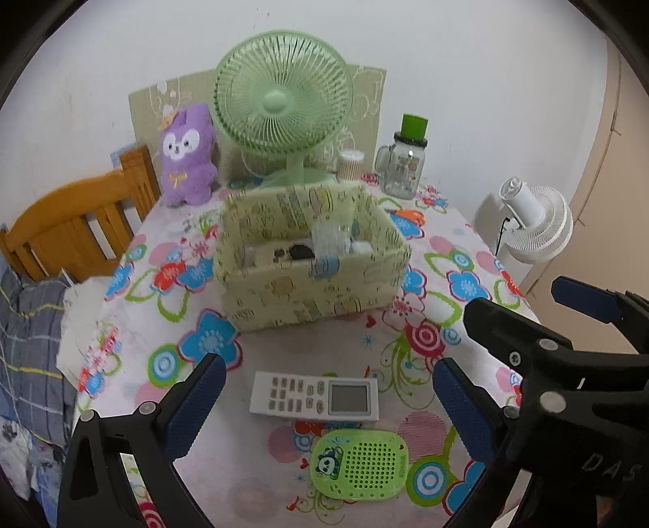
distance camera to the spot at <237, 393>:
233 mm.
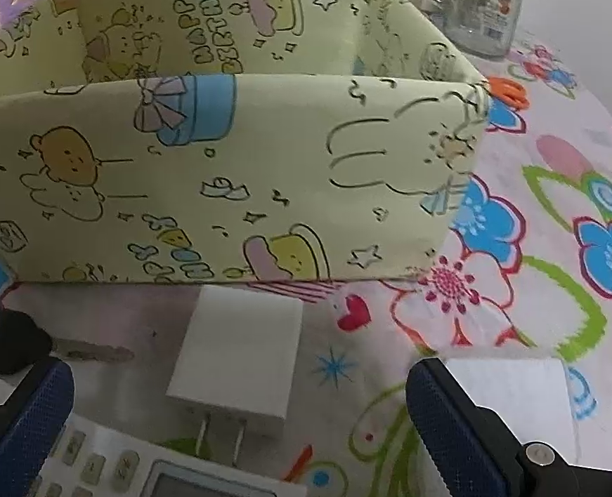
distance camera to the spot at <40, 34>:
176 mm.
